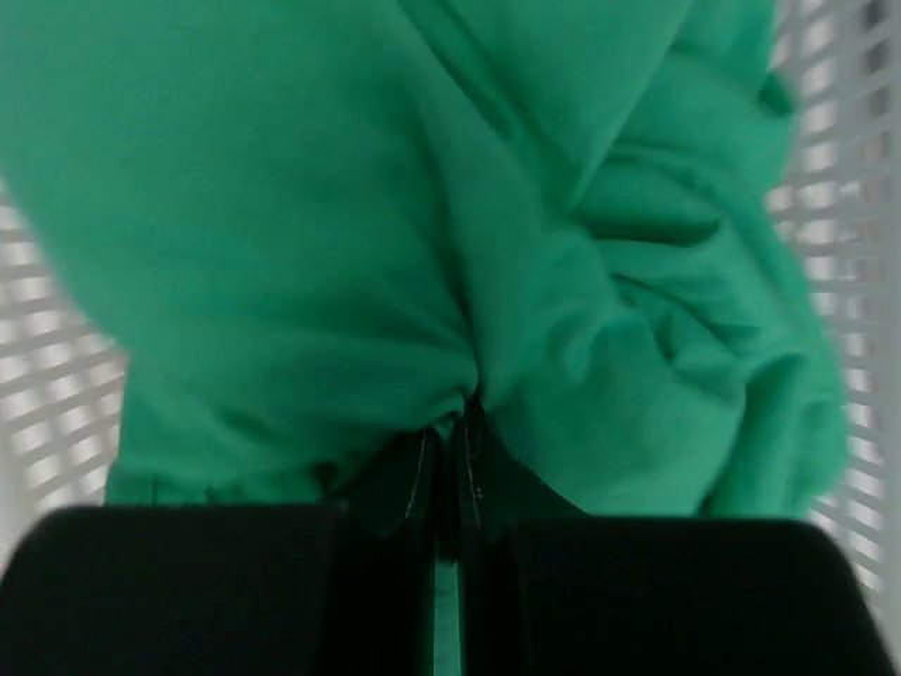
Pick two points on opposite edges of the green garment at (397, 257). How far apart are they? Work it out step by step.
Physical size ≈ 17.2 cm
Edges: (49, 257), (791, 257)
Size in the image = 791 - 49 = 742 px
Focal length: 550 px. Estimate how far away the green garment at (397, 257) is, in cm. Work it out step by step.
Depth = focal length * physical size / size in the image = 550 * 17.2 / 742 = 12.7 cm
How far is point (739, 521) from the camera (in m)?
0.034
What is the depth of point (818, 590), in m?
0.031
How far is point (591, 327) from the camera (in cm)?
12.1
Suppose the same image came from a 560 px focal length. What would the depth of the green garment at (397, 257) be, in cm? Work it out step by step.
Depth = focal length * physical size / size in the image = 560 * 17.2 / 742 = 13.0 cm
